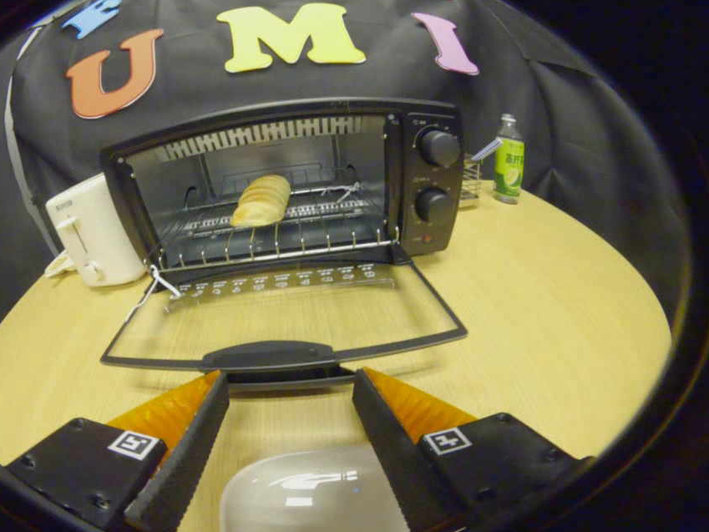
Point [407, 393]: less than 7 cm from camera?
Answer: Nope
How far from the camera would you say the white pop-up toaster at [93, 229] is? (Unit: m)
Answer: The depth is 0.197 m.
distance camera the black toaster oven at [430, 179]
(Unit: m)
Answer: Roughly 0.226 m.
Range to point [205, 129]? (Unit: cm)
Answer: Depth: 16.0 cm.
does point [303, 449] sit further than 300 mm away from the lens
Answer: Nope
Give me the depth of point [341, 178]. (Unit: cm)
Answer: 40.5 cm from the camera.
